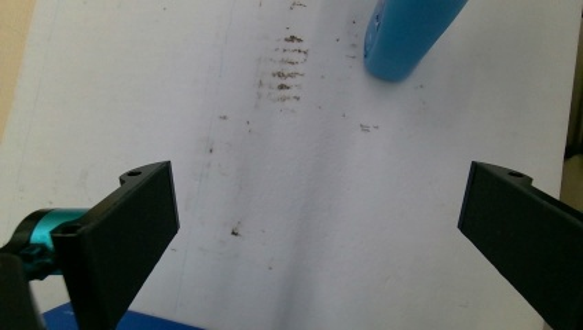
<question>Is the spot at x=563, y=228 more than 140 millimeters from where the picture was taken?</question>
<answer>No.</answer>
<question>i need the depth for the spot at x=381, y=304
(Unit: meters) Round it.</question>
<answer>About 0.24 meters from the camera.</answer>
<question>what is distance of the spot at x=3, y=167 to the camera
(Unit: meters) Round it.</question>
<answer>I'd say 0.29 meters.</answer>
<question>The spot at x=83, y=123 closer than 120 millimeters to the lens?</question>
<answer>No.</answer>
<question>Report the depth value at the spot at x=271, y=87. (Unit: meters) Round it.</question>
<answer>The camera is 0.27 meters from the spot at x=271, y=87.</answer>
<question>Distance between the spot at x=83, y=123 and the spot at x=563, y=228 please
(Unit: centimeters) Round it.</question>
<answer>Roughly 34 centimeters in a straight line.</answer>
